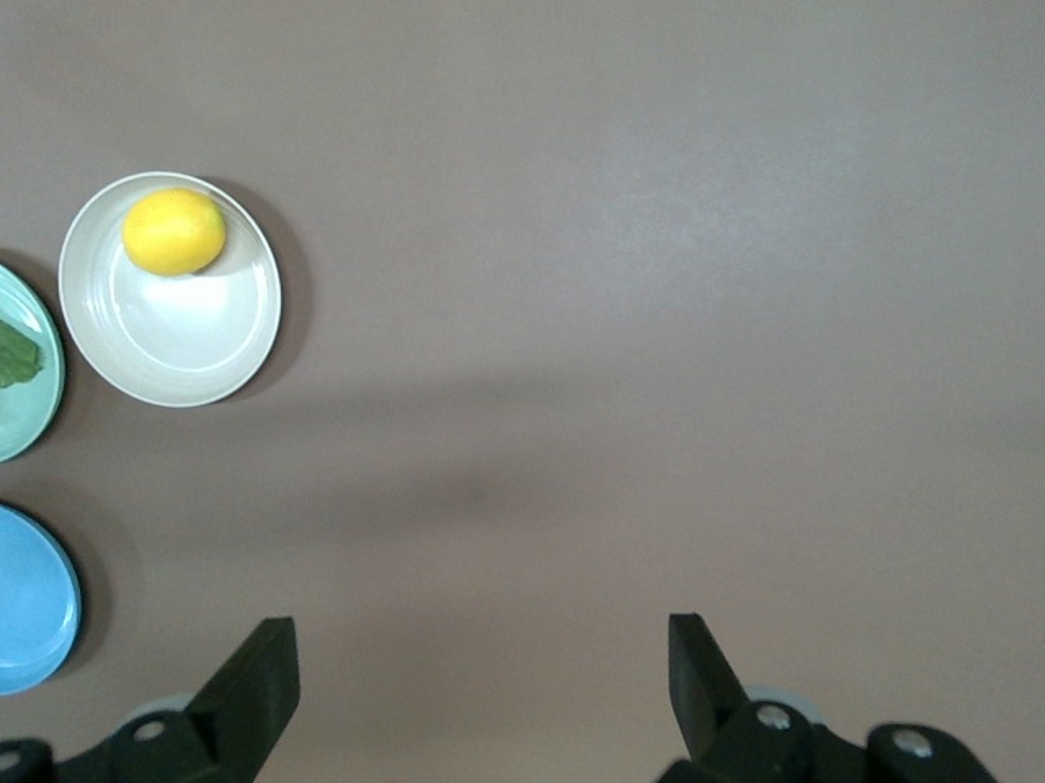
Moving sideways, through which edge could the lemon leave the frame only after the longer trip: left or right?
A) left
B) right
B) right
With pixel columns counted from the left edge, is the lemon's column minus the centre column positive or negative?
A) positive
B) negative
B) negative
